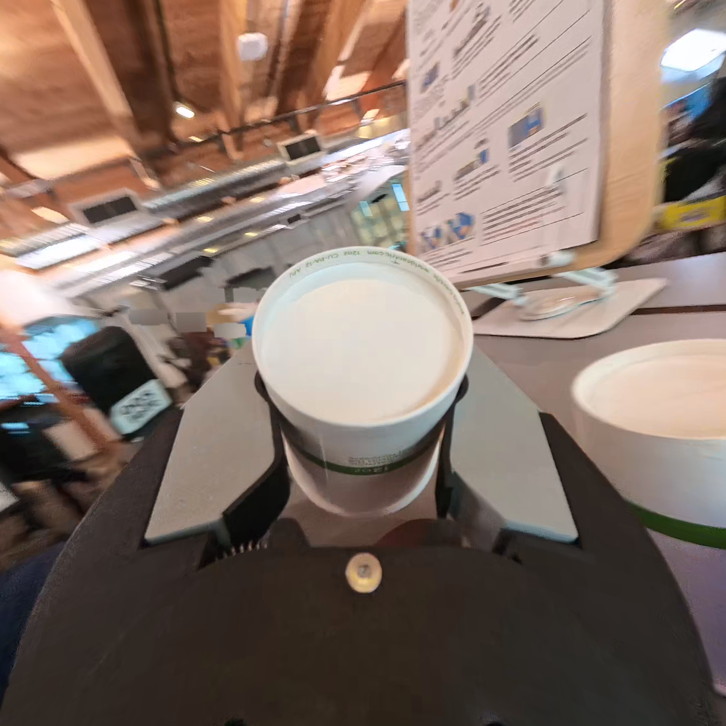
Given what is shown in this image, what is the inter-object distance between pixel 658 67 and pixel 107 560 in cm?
41.9

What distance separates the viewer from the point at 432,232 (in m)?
0.485

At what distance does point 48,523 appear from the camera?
2.559 metres

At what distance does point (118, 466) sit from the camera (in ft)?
11.983

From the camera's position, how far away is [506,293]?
527mm

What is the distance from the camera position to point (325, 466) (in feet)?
0.310

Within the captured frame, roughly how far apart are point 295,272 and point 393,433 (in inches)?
2.24

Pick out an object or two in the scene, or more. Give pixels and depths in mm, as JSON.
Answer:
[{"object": "stand", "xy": [503, 137], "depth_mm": 353}]

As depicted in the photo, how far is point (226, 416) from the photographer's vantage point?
3.36 inches

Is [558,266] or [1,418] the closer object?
[558,266]

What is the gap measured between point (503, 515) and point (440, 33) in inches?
24.18

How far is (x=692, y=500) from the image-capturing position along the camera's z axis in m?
0.095

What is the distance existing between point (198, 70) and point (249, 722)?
4814 millimetres

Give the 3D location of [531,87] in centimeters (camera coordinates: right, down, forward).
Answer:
(17.6, -28.8, 31.8)

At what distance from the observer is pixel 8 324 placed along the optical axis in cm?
372.3

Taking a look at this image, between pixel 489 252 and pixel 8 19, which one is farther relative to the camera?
pixel 8 19

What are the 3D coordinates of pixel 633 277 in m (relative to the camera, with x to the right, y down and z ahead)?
(0.400, -0.126, 0.451)

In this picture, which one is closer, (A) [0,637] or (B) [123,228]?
(A) [0,637]
